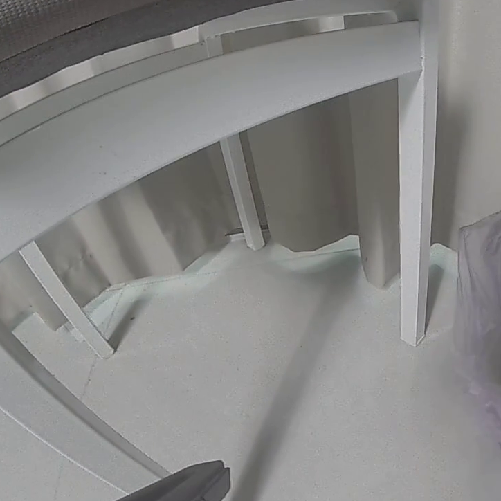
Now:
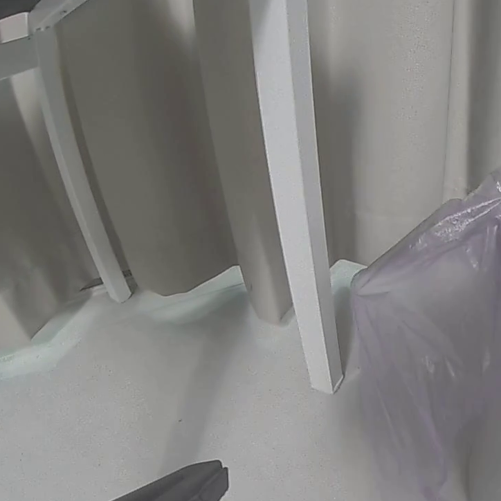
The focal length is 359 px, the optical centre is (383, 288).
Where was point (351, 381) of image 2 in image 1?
[430, 340]
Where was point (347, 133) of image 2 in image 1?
[456, 147]
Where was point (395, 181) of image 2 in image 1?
[489, 190]
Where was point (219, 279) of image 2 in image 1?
[339, 244]
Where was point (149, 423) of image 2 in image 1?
[277, 345]
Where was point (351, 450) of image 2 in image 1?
[420, 388]
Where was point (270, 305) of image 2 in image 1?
[379, 274]
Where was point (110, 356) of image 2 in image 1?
[247, 292]
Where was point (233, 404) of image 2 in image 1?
[341, 341]
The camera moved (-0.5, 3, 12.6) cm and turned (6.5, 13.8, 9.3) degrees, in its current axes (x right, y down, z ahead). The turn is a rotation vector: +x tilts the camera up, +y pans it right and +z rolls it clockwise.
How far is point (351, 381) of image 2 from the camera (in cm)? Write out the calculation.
Match in image 1: (430, 340)
Lens distortion: small
Corrected for the turn = (430, 340) rotated by (-6.5, -13.8, -9.3) degrees = (355, 381)
Disparity in x = 355 - 351 = 4 px, too small to triangulate
Depth ~ 37.4 cm
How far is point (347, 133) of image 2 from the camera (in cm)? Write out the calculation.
Match in image 1: (456, 147)
Lens distortion: too large to triangulate
Depth ~ 40.7 cm
